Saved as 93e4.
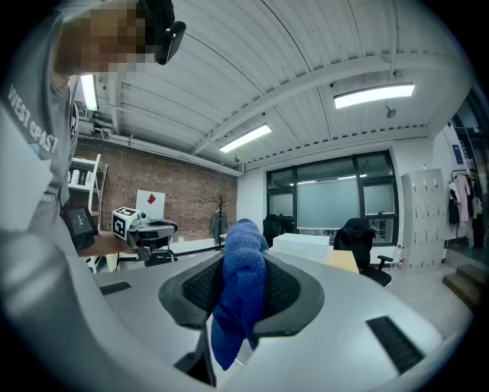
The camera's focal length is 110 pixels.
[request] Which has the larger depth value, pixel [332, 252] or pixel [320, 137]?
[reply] pixel [320, 137]
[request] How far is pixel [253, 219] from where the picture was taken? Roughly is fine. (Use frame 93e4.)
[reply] approx. 13ft
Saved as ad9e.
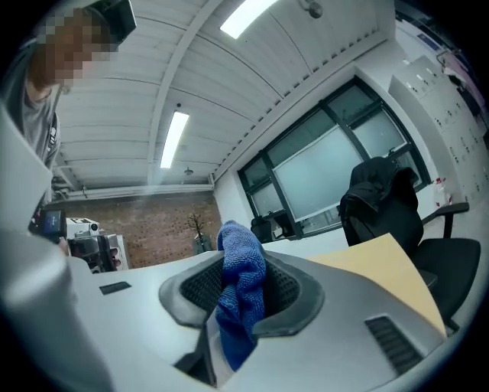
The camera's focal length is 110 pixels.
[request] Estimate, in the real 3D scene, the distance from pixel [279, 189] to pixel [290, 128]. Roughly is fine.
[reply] approx. 5ft
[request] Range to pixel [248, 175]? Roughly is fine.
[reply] approx. 11ft
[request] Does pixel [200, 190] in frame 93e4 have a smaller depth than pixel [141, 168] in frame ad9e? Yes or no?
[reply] no
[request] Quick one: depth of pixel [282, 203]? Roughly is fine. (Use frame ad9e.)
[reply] approx. 8ft
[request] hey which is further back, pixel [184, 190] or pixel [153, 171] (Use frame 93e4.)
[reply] pixel [184, 190]
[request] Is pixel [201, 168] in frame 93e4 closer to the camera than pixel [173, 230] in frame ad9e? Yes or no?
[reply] no
